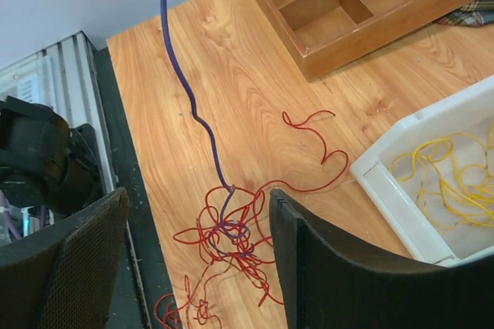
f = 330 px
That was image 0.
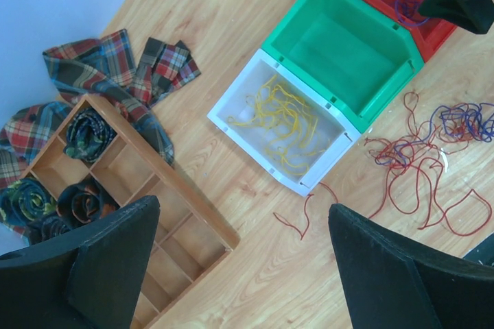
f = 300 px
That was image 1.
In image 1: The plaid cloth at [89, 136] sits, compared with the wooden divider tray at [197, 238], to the left in the photo.
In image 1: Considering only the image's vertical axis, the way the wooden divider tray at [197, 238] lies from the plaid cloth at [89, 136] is down.
